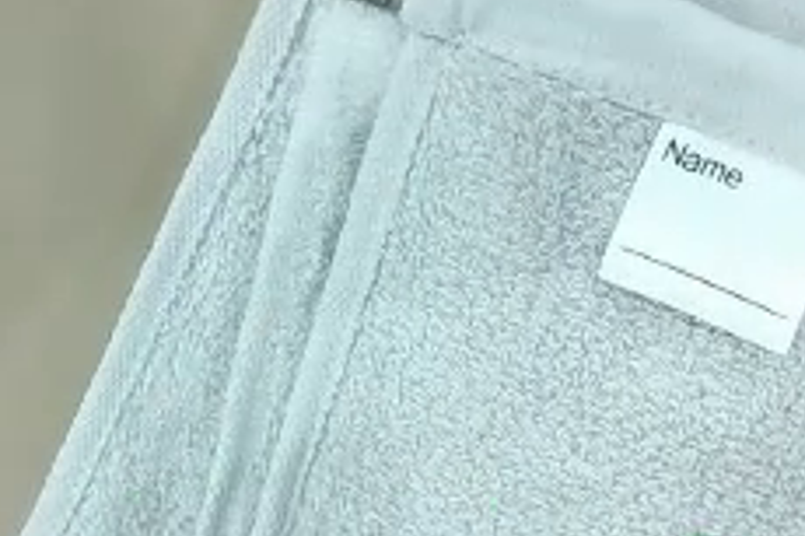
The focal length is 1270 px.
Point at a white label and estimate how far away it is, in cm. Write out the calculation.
Position in the image: (722, 236)
Opposite edges: (692, 313), (757, 158)
Span in pixels = sqrt((757 - 692)^2 + (313 - 158)^2) = 168 px
Actual span: about 2.7 cm
Distance = focal length * actual span / span in pixels = 1270 * 2.7 / 168 = 20.4 cm
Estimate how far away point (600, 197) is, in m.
0.196
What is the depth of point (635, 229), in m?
0.195
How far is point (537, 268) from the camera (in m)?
0.202
